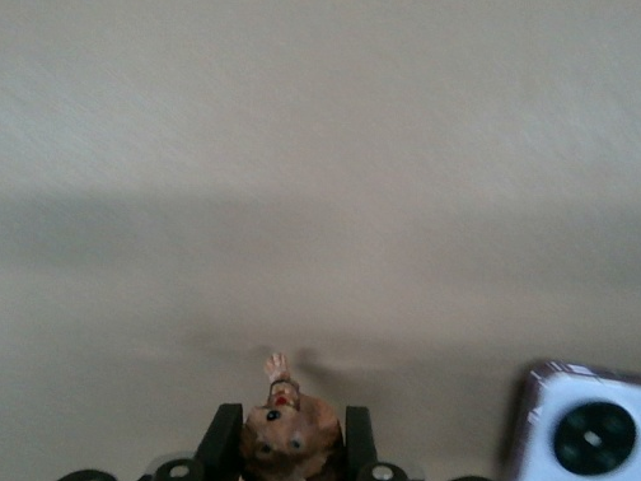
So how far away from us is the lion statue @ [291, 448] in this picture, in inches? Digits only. 5
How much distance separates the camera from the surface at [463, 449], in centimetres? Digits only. 20
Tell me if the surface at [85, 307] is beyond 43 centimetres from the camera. no
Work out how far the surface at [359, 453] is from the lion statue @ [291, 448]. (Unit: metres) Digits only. 0.02
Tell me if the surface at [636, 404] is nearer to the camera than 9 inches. yes
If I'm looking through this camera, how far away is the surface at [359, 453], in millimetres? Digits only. 127
